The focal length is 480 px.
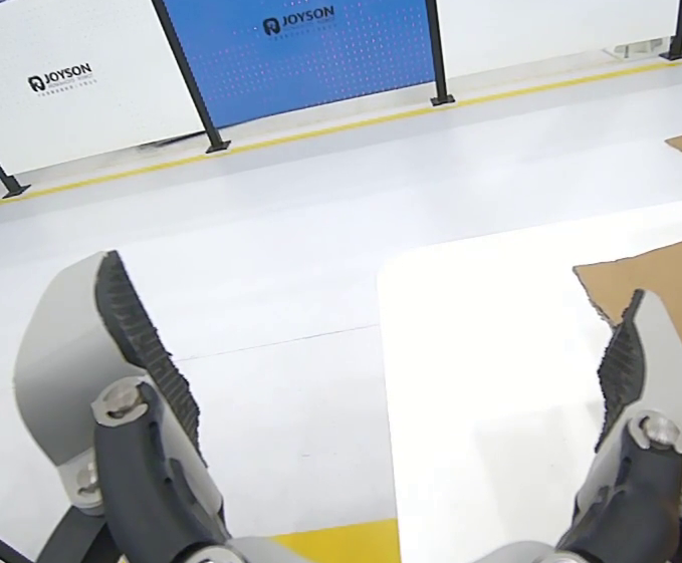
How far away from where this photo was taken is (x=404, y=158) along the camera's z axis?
2.341m

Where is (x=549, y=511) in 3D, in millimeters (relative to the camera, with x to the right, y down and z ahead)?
(134, 148, 299)

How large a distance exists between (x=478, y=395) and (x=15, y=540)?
4.276 feet

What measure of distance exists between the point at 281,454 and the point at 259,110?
2.254m

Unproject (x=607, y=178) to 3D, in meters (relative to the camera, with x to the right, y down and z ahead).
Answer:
(1.063, -0.414, 1.822)

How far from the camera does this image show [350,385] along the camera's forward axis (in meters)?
1.311

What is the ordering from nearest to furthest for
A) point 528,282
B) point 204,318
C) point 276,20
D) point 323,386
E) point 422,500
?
point 422,500 < point 528,282 < point 323,386 < point 204,318 < point 276,20

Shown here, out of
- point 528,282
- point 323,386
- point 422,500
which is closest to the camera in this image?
point 422,500

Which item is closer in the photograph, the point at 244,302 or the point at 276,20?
the point at 244,302

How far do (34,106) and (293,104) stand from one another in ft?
4.993

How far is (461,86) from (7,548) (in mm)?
2978

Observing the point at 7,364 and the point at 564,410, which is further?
the point at 7,364

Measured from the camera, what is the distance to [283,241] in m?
1.952

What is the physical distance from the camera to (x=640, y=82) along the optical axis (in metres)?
2.500

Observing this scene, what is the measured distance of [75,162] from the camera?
3.216 m

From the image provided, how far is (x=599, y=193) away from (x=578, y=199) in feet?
0.301

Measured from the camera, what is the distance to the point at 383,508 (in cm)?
104.0

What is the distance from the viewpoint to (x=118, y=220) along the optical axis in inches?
96.32

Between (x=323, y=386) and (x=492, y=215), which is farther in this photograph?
(x=492, y=215)

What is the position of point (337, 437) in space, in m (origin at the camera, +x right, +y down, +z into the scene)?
(-0.006, 0.382, 1.193)

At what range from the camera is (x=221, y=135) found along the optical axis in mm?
3060

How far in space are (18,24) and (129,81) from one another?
61.5 centimetres

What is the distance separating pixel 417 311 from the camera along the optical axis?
0.476 metres
